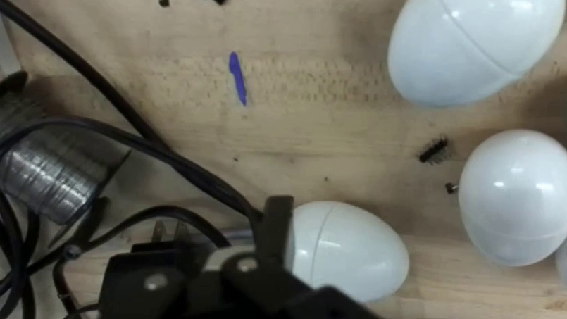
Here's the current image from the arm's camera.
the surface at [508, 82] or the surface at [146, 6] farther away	surface at [146, 6]
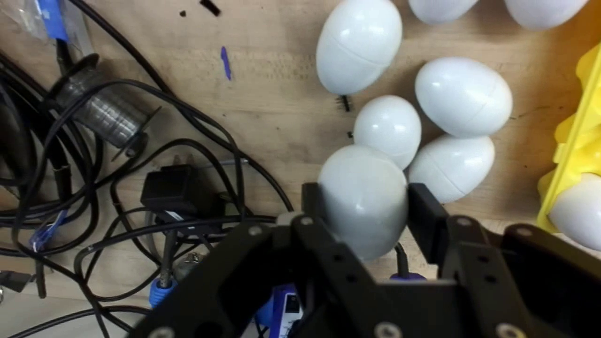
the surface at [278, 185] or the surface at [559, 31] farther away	surface at [278, 185]
